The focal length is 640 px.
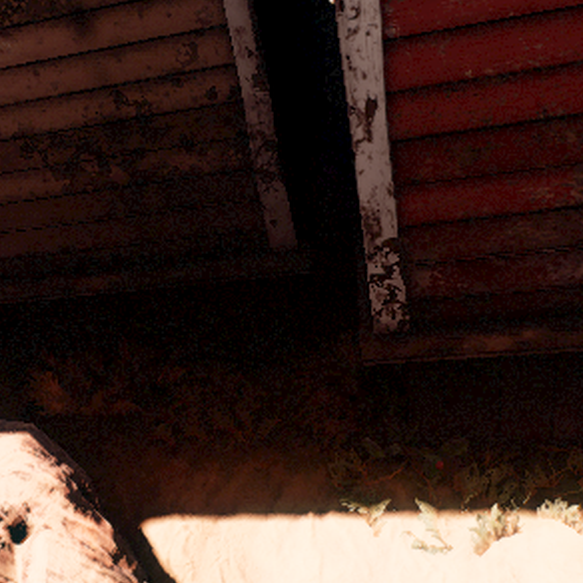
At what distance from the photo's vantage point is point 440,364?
3.64 metres

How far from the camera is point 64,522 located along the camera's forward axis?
3139 millimetres

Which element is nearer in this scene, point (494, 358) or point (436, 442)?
point (494, 358)

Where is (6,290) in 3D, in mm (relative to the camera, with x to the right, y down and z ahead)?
(-2059, -12, 4409)

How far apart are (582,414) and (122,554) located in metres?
2.60

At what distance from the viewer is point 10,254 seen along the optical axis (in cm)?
434

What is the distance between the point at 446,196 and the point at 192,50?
1640 millimetres

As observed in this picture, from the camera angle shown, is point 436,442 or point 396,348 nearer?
point 396,348

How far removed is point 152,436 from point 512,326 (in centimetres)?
248

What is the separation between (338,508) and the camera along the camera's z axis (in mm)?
3774

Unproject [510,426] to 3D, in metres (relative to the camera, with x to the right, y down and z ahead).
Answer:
(1.23, 0.76, 3.87)

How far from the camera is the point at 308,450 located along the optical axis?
4.15m

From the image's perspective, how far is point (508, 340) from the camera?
3.24 m

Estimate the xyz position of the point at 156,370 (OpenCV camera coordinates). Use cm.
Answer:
(-106, 60, 487)

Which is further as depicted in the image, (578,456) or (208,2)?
(578,456)

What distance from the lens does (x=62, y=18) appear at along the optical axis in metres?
3.40

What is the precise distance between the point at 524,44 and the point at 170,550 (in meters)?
3.13

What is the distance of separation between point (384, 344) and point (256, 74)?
5.36 ft

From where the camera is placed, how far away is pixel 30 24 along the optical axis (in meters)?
3.43

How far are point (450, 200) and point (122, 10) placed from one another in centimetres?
204

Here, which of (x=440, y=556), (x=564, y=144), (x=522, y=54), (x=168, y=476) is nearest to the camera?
(x=522, y=54)

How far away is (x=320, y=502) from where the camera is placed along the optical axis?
3.84 m

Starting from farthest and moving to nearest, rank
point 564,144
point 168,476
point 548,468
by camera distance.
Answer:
point 168,476 > point 548,468 > point 564,144
